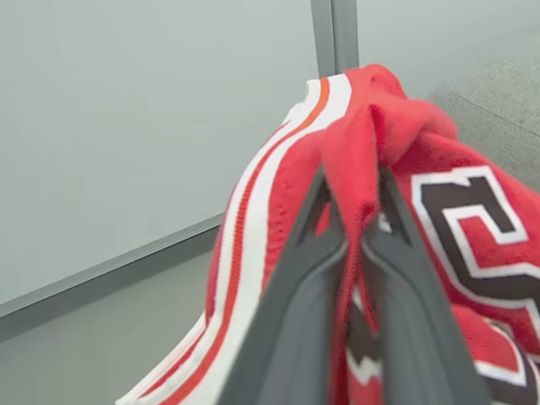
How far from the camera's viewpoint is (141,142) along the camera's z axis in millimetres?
685

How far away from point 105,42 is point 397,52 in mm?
457

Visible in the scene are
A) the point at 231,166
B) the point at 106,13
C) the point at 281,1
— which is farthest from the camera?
the point at 231,166

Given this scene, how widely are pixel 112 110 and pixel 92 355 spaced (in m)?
0.340

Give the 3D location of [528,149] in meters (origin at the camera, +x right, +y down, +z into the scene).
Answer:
(0.243, -0.048, 0.428)

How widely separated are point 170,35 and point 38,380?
0.491m

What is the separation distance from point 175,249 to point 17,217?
0.874ft

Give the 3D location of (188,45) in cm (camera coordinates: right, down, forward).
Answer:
(-10.6, -20.7, 64.0)

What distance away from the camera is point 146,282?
823 mm

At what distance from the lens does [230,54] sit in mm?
670

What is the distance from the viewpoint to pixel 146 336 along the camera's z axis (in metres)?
0.738

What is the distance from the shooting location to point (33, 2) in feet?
1.786

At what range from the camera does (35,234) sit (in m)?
0.691

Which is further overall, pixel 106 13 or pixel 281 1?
pixel 281 1

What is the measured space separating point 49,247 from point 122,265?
10.8 centimetres

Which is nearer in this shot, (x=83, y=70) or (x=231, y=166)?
(x=83, y=70)

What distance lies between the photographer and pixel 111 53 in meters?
0.607

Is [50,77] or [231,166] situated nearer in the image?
[50,77]

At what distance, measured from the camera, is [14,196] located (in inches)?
25.67

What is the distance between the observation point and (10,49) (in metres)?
0.561

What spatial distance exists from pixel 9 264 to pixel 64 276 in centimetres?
7.4

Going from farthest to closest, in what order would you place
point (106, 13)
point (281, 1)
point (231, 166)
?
point (231, 166)
point (281, 1)
point (106, 13)

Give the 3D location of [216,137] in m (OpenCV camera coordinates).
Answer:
(-0.077, -0.096, 0.728)
